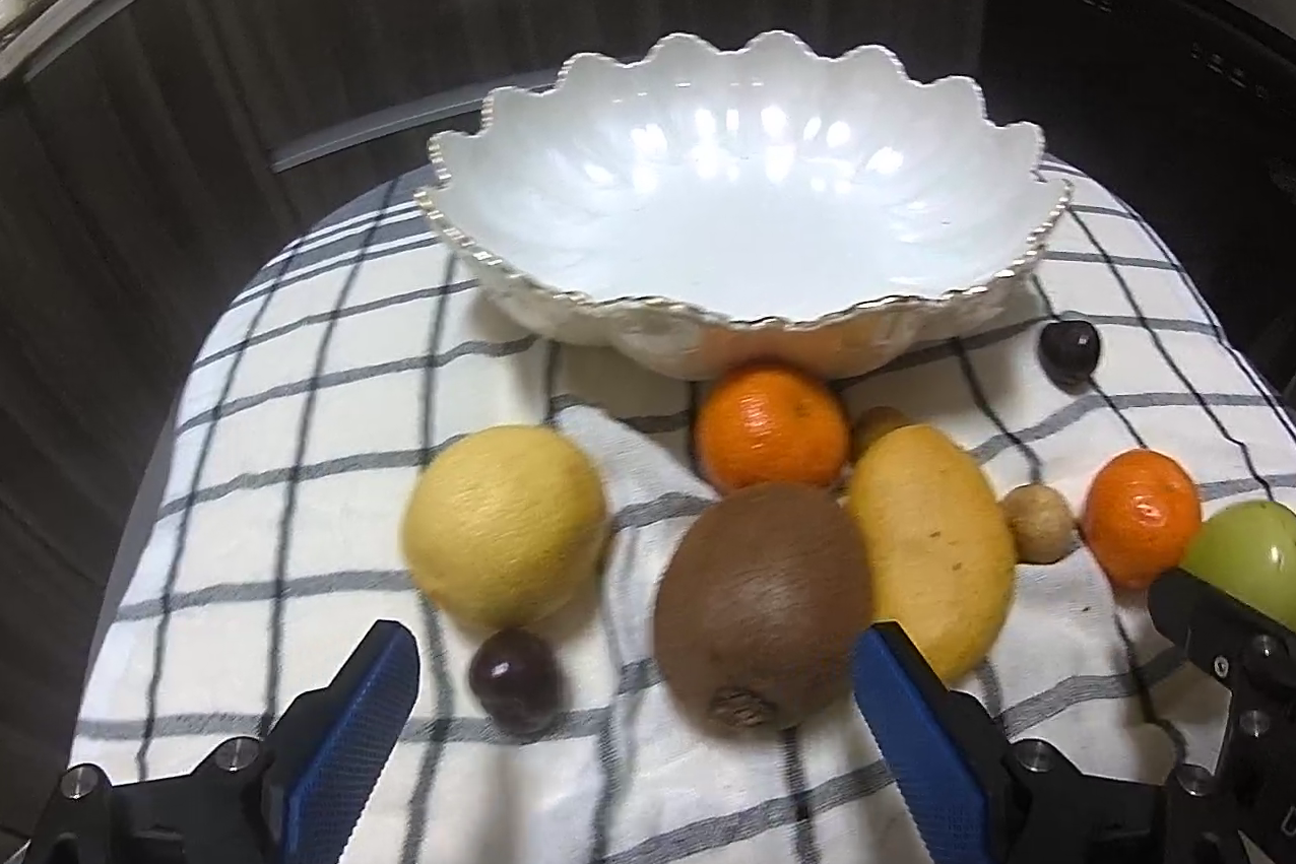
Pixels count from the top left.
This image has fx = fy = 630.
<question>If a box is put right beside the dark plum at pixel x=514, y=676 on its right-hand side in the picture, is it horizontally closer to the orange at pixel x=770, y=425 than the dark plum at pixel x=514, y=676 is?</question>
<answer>Yes</answer>
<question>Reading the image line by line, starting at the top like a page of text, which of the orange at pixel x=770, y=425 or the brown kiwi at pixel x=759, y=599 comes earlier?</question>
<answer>The orange</answer>
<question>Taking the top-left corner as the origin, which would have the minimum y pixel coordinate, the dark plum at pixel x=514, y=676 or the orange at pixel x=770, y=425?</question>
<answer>The orange</answer>
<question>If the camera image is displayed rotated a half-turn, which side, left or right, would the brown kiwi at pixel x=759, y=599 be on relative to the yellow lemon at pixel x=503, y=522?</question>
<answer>Left</answer>
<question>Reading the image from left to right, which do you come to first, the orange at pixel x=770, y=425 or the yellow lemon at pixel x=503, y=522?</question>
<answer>The yellow lemon</answer>
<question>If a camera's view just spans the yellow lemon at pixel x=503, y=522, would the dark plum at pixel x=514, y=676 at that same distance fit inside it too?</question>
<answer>Yes</answer>
